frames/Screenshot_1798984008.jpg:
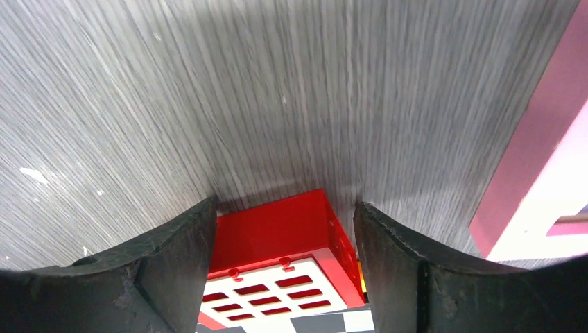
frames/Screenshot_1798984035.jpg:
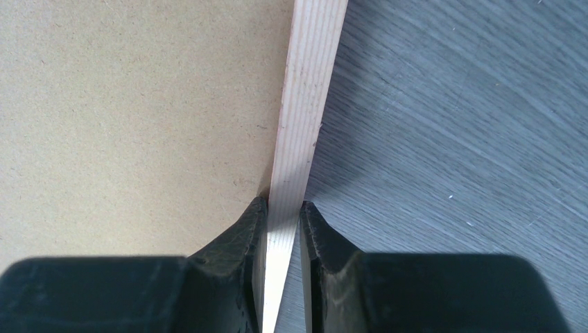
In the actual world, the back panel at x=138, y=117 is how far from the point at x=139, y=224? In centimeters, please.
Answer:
7.4cm
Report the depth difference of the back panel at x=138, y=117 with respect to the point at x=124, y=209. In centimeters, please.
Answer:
-3.7cm
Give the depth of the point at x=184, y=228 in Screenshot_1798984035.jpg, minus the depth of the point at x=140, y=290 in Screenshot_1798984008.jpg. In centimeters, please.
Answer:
10.1cm
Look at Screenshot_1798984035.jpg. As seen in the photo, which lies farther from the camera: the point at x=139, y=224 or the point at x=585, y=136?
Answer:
The point at x=139, y=224
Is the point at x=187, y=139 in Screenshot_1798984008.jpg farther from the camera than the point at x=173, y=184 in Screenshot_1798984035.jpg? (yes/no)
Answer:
No
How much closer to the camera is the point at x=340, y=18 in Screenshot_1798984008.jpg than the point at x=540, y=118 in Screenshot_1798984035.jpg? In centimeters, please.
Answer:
2.5cm
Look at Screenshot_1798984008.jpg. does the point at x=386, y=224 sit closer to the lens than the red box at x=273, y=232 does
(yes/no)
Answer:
Yes
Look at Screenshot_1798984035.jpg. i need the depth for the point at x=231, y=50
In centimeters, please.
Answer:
11.0cm
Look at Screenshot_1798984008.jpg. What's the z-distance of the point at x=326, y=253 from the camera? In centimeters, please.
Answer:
11.7cm
